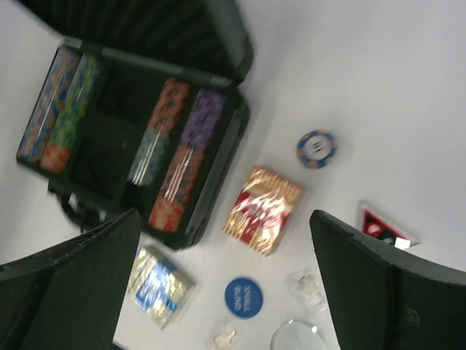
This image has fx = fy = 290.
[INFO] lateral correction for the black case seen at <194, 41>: Left
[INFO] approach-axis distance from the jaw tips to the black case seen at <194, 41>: 238 mm
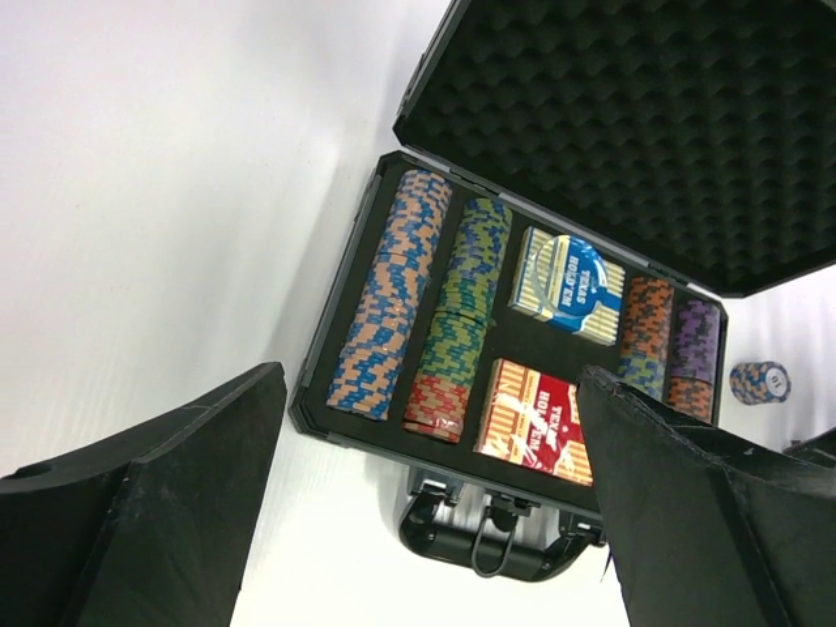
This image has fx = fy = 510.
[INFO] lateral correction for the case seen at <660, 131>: Right
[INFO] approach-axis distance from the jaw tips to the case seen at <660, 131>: 227 mm
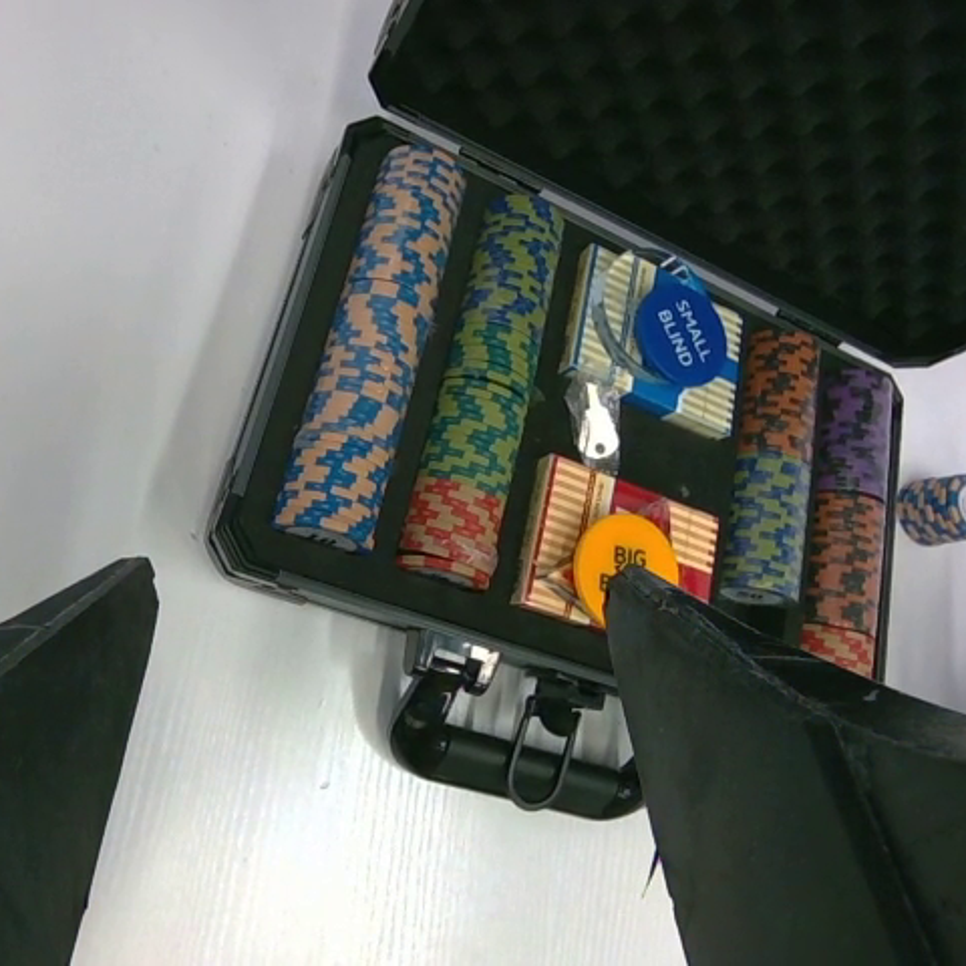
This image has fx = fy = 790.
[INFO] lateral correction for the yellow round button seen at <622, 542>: Right
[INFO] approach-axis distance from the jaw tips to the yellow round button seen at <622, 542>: 106 mm
